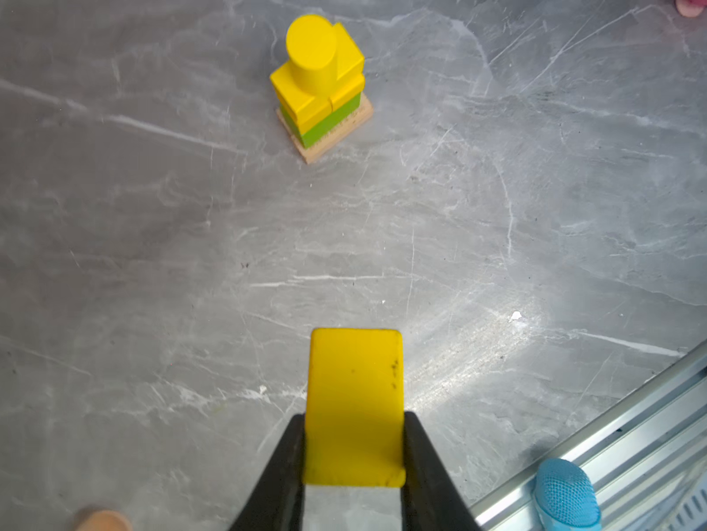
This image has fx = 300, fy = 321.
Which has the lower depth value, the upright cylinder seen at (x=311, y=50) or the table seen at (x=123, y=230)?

The upright cylinder is closest.

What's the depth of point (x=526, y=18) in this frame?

Point (x=526, y=18) sits about 0.281m away.

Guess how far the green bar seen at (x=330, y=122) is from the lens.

Roughly 0.246m.

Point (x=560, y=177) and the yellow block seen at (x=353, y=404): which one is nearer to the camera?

Closer: the yellow block seen at (x=353, y=404)

